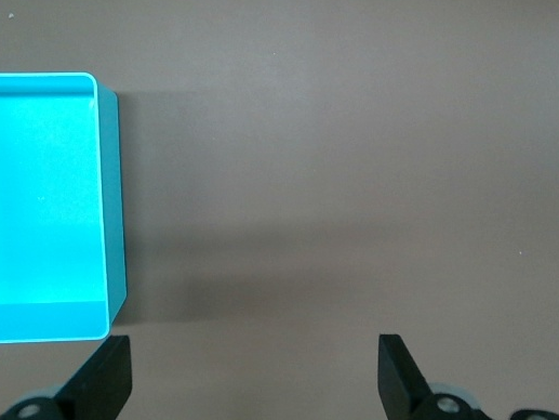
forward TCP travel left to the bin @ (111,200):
379 mm
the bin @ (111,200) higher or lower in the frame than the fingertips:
higher
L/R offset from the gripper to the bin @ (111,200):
left by 211 mm
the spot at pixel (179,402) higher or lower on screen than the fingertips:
lower
